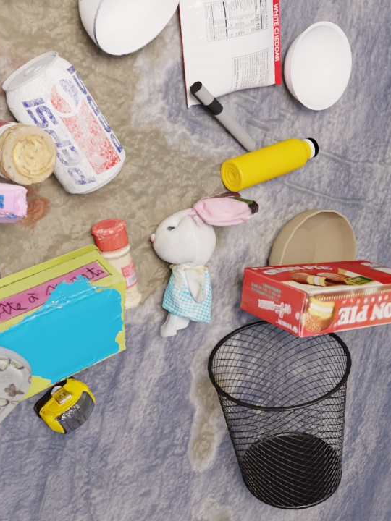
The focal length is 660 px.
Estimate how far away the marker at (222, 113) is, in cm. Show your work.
Edges: (192, 83), (253, 150)
Actual size across the line of sight ≈ 11.2 cm
Size in pixels = √((253 - 192)² + (150 - 83)²) = 91 px
Depth = focal length × actual size / size in pixels = 660 × 11.2 / 91 = 81.2 cm
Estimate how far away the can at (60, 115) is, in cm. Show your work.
Edges: (24, 63), (105, 184)
Actual size across the line of sight ≈ 15.3 cm
Size in pixels = √((105 - 24)² + (184 - 63)²) = 146 px
Depth = focal length × actual size / size in pixels = 660 × 15.3 / 146 = 69.2 cm
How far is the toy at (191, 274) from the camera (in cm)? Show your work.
Edges: (227, 192), (163, 336)
Actual size across the line of sight ≈ 19.8 cm
Size in pixels = √((227 - 163)² + (336 - 192)²) = 158 px
Depth = focal length × actual size / size in pixels = 660 × 19.8 / 158 = 82.7 cm
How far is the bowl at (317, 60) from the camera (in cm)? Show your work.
Edges: (318, 21), (317, 110)
Actual size across the line of sight ≈ 11.7 cm
Size in pixels = √((318 - 317)² + (110 - 21)²) = 89 px
Depth = focal length × actual size / size in pixels = 660 × 11.7 / 89 = 86.8 cm
